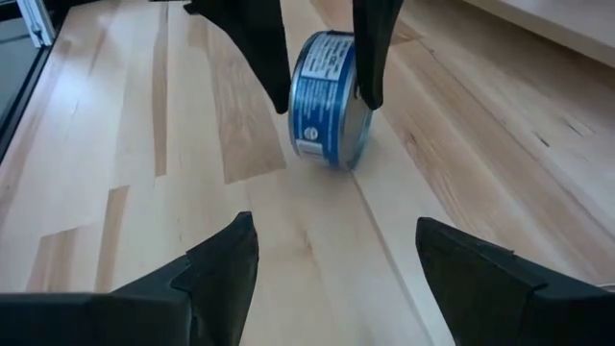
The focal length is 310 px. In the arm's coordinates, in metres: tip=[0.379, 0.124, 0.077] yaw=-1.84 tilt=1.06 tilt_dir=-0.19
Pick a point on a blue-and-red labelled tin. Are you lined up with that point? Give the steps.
Blue-and-red labelled tin: at (330, 111)
Where the gripper would land, going straight down: (352, 301)
Gap right in the image ≈ -0.003 m
Gap up in the image ≈ 0.074 m
Image right, in the arm's axes = (cos(yaw), sin(yaw)) = (cos(-1.84), sin(-1.84)) = (-0.266, -0.964)
Image up, in the arm's axes = (-sin(yaw), cos(yaw)) = (0.964, -0.266)
Move = gap right × image right + gap up × image up = -0.003 × (-0.266, -0.964) + 0.074 × (0.964, -0.266) = (0.072, -0.017) m
Target = tip + move = (0.379, 0.124) + (0.072, -0.017) = (0.451, 0.107) m
Length of the move = √(0.072² + (-0.017)²) = 0.074 m
Lined up (within 0.02 m)? 0.074 ≥ 0.02, so no
